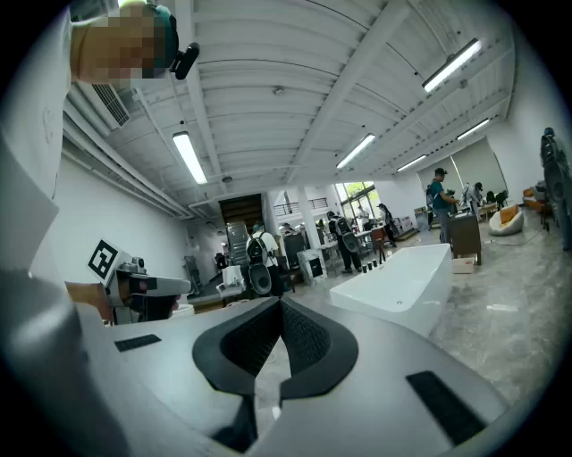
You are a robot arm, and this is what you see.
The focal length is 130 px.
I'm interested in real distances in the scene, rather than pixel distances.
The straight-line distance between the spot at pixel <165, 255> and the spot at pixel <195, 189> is 1.60 meters.
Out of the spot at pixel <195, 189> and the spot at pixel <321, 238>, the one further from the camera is the spot at pixel <321, 238>.
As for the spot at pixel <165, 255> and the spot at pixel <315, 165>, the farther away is the spot at pixel <315, 165>.
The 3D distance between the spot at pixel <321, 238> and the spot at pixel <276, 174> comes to 2.16 meters.
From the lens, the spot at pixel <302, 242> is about 3.72 meters away.
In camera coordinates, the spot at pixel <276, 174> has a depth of 3.38 meters.
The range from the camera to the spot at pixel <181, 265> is 2.80 meters.
